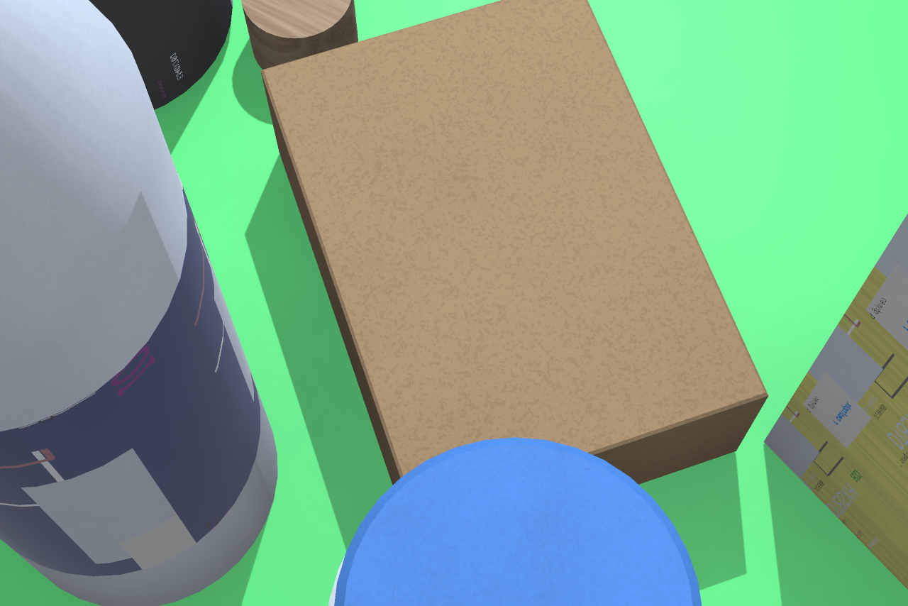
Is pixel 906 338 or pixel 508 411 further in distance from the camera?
pixel 508 411

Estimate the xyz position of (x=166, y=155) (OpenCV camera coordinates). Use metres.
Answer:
(-0.051, -0.026, 0.255)

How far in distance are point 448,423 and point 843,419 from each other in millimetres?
98

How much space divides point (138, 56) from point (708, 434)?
195mm

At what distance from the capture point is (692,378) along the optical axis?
369 mm

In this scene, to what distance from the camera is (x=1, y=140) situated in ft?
0.68

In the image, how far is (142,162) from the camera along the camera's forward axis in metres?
0.24

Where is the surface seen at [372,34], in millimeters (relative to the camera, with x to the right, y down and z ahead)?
(-26, -86, 466)

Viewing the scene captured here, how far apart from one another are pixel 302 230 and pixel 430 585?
193mm

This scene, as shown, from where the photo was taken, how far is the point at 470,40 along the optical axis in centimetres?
40.9

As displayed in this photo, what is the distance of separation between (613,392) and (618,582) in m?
0.11

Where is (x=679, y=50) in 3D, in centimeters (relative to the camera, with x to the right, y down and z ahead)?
(7.2, -8.1, 46.4)

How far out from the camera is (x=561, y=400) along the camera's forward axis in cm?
36.6

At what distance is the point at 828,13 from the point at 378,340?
0.652ft

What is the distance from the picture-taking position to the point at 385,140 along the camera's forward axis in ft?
1.30

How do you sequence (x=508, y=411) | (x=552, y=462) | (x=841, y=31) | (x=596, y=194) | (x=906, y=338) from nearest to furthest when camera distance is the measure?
(x=552, y=462) < (x=906, y=338) < (x=508, y=411) < (x=596, y=194) < (x=841, y=31)

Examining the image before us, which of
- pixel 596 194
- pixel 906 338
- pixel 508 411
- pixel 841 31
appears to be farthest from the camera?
pixel 841 31

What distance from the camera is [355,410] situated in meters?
0.42

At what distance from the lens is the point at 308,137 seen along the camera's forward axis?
39.6 centimetres

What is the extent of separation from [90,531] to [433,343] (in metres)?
0.10

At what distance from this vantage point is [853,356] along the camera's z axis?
0.34m

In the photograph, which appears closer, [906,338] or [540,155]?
[906,338]

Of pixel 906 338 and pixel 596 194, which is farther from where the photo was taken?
pixel 596 194
